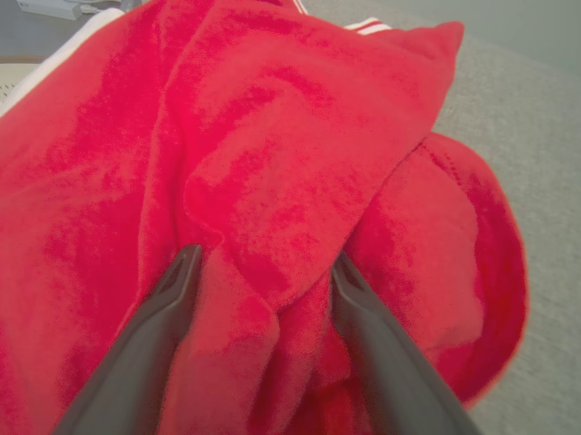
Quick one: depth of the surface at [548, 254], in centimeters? 13.2 centimeters
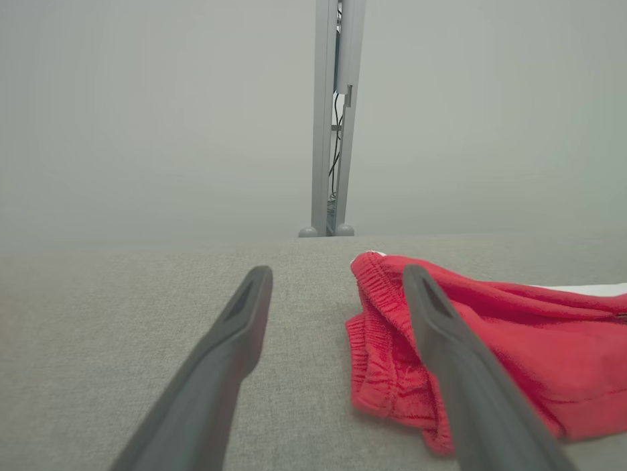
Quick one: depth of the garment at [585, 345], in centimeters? 18.2 centimeters
